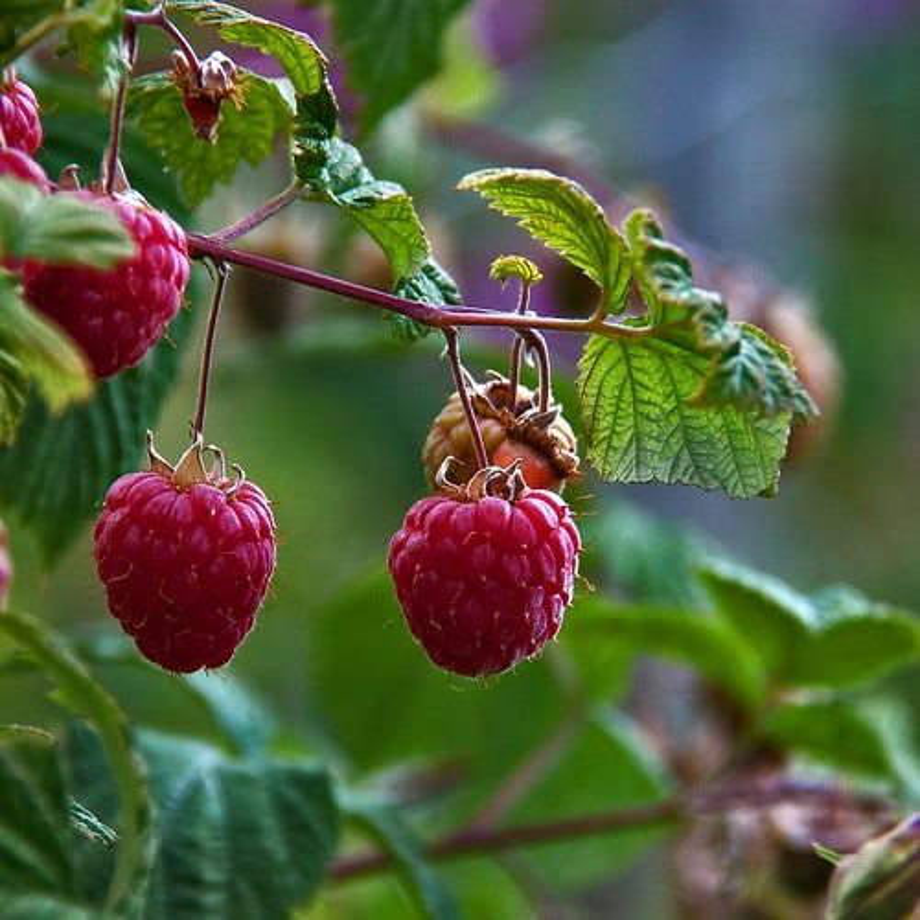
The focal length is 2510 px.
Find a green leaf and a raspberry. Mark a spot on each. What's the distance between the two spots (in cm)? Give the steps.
Green leaf: at (685, 385), depth ≈ 26.1 cm
Raspberry: at (184, 560), depth ≈ 25.5 cm
Gap in the image plane ≈ 5.4 cm
Depth gap = 26.1 − 25.5 = 0.6 cm
Total distance = √(gap in the image plane² + depth gap²) = √(5.4² + 0.6²) = 5.4 cm
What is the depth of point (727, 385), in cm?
24.2
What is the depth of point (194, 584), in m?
0.255
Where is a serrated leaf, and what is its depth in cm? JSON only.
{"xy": [711, 332], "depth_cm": 24.5}
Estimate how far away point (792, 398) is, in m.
0.246
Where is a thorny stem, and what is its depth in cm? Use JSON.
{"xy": [611, 823], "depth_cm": 40.7}
